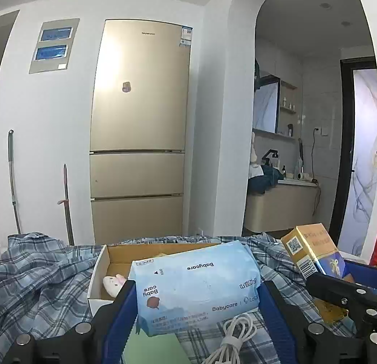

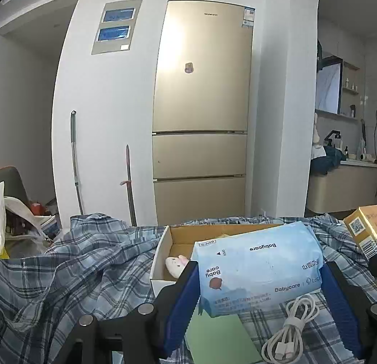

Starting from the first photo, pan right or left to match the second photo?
left
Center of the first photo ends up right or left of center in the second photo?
right
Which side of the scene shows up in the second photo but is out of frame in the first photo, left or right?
left
